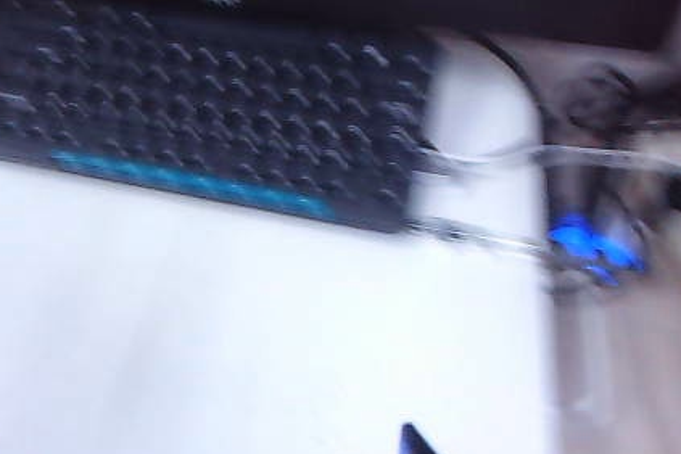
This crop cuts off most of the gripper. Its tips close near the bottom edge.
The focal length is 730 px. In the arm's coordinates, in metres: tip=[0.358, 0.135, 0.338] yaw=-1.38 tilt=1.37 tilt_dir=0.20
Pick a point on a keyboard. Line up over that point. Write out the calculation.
Keyboard: pixel (131, 111)
Spot straight below the gripper: below the picture
Offset right in the picture ≈ -0.093 m
Offset up in the picture ≈ 0.321 m
Picture right, in the arm's axes = (cos(yaw), sin(yaw)) = (cos(-1.38), sin(-1.38)) = (0.190, -0.982)
Picture up, in the arm's axes = (-sin(yaw), cos(yaw)) = (0.982, 0.190)
Move = offset right · picture right + offset up · picture up = -0.093 · (0.190, -0.982) + 0.321 · (0.982, 0.190) = (0.298, 0.152) m
Goal = tip + move = (0.358, 0.135) + (0.298, 0.152) = (0.656, 0.287) m
Length of the move = √(0.298² + 0.152²) = 0.335 m
Lined up before the move (within 0.02 m)? 0.335 ≥ 0.02, so no
